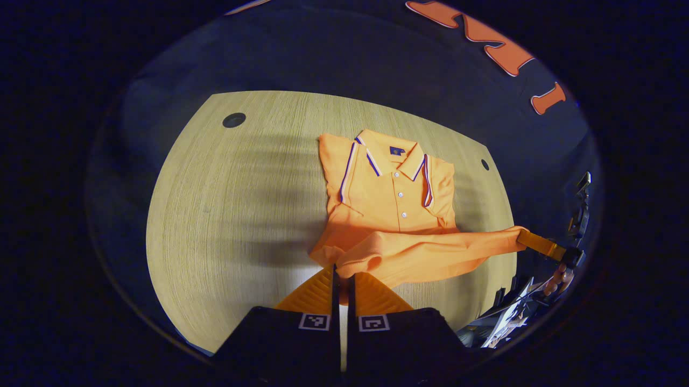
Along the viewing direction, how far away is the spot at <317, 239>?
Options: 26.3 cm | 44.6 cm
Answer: 26.3 cm
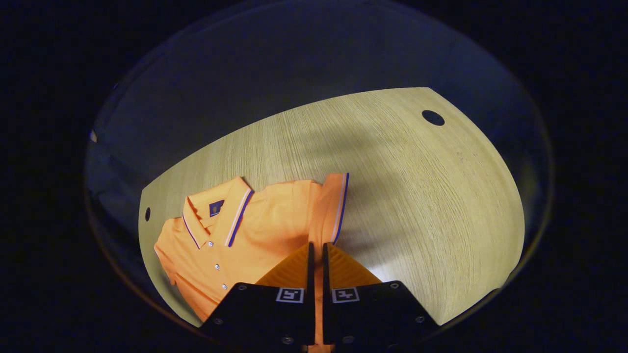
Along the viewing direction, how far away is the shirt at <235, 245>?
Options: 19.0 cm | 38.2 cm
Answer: 19.0 cm
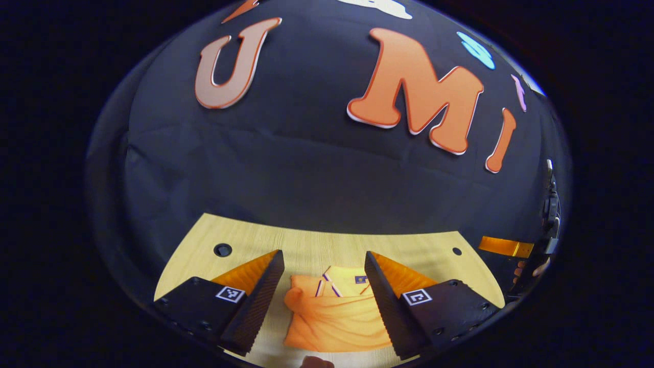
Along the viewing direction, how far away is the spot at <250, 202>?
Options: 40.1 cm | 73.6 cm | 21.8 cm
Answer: 40.1 cm
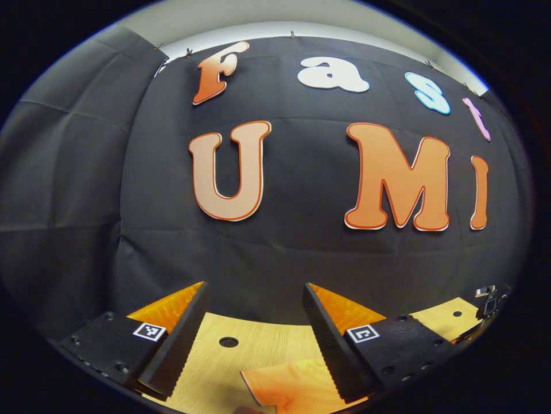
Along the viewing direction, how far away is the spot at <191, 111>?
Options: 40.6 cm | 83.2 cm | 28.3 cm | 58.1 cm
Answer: 58.1 cm
